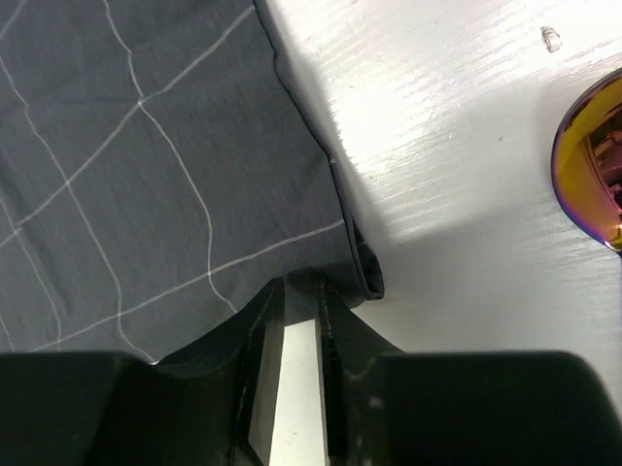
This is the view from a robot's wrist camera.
(1) Can you tell if the iridescent spoon bowl at pixel 590,165 is closer to the camera than the spot at pixel 16,124?
Solution: yes
(2) Can you tell if the spot at pixel 224,90 is closer to the camera than the spot at pixel 508,46?
Solution: no
(3) Can you tell if the spot at pixel 582,157 is closer to the camera than the spot at pixel 216,228?
Solution: yes
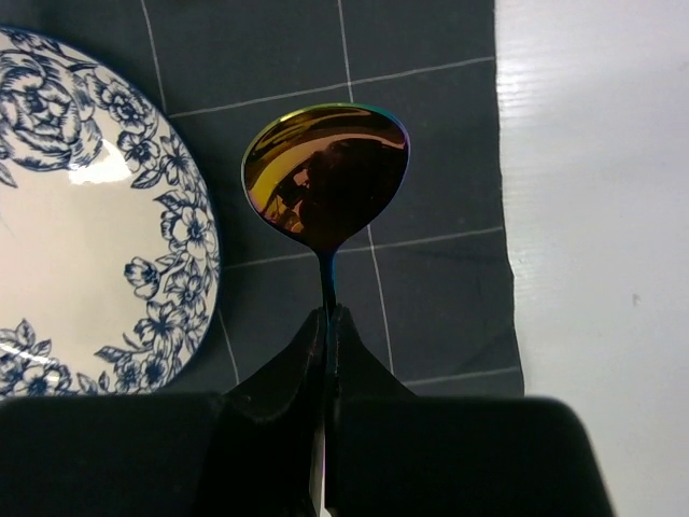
(4) Can you tell if the iridescent spoon at pixel 325,172 is closer to the camera than the spot at pixel 48,223?
Solution: yes
(5) Can you tell if the spot at pixel 146,39 is closer to the camera than the spot at pixel 594,315?
Solution: yes
(6) Can you tell if the spot at pixel 554,214 is closer to the camera than the spot at pixel 332,375?
Solution: no
